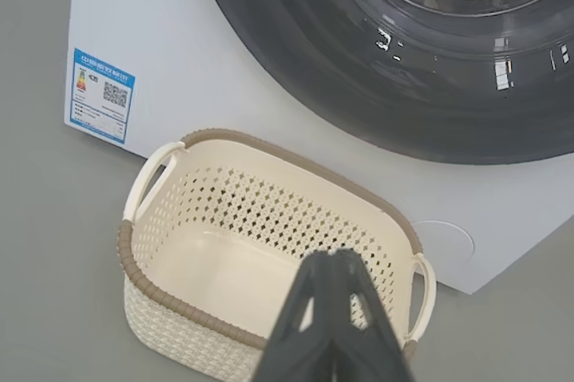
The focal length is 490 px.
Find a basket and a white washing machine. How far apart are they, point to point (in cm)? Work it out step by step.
Basket: pixel (242, 207), depth ≈ 55.7 cm
White washing machine: pixel (454, 5), depth ≈ 42.5 cm
Difference across the image ≈ 28.4 cm
Depth difference = 55.7 − 42.5 = 13.2 cm
Distance = √(difference across the image² + depth difference²) = √(28.4² + 13.2²) = 31.3 cm
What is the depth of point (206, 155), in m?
0.500
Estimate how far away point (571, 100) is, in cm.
41.1
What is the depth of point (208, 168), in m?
0.514
